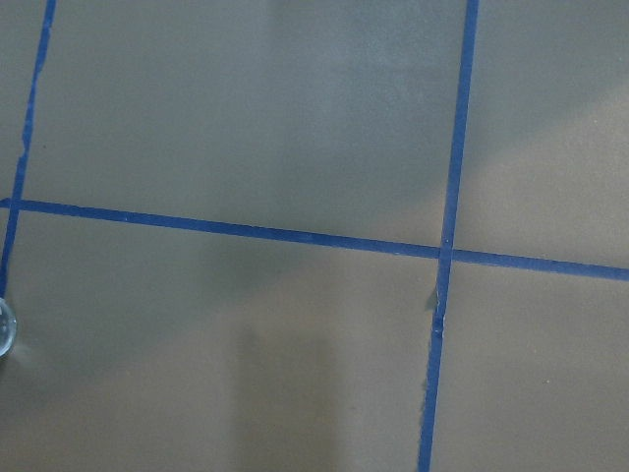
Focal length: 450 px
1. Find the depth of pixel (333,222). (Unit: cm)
40.1 cm.
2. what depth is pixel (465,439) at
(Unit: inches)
14.8 in.
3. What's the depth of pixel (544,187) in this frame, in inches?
15.2 in.
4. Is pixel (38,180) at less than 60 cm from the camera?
Yes.
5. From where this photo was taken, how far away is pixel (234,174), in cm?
41.3 cm.
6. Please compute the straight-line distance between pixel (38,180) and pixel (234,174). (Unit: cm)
19.0 cm.
